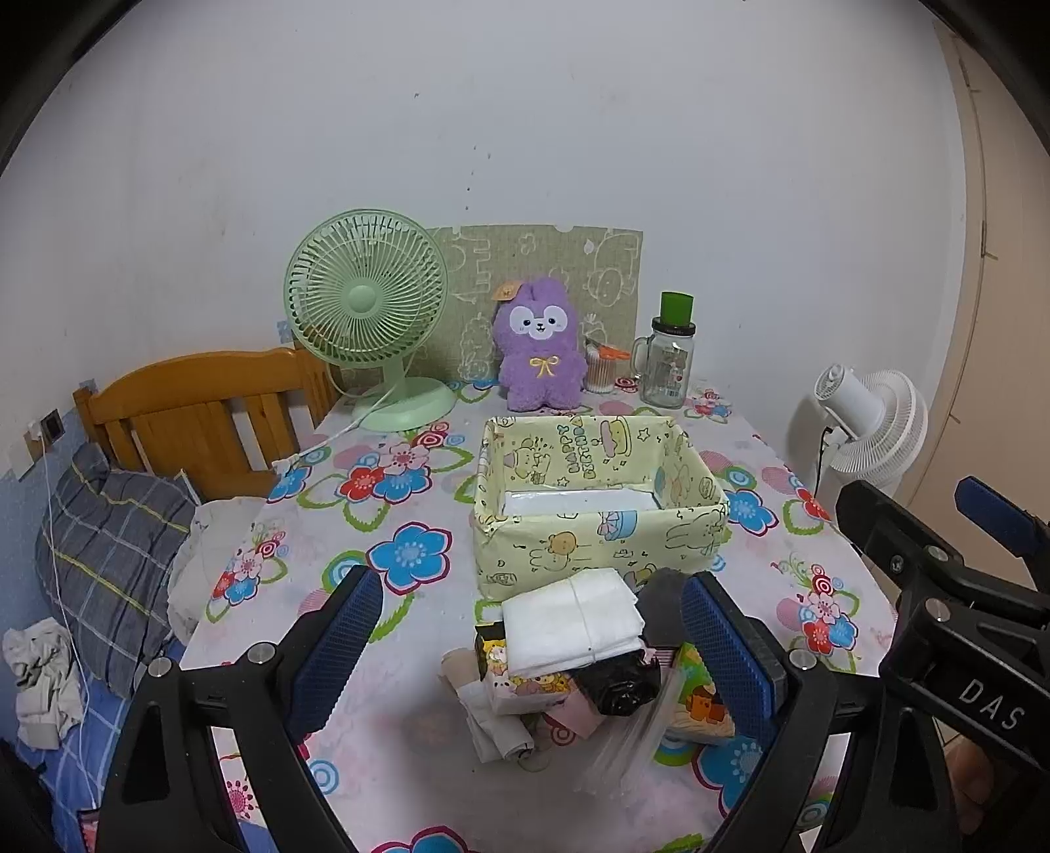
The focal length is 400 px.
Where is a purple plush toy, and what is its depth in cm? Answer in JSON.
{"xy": [533, 330], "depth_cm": 59.5}
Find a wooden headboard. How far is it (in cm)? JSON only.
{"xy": [205, 436], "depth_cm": 70.6}
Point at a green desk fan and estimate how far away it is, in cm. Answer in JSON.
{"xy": [366, 285], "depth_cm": 41.9}
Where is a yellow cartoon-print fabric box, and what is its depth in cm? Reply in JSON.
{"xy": [581, 451], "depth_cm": 41.2}
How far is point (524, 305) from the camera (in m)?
0.606
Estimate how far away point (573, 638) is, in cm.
23.4
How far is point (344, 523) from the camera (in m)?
0.405
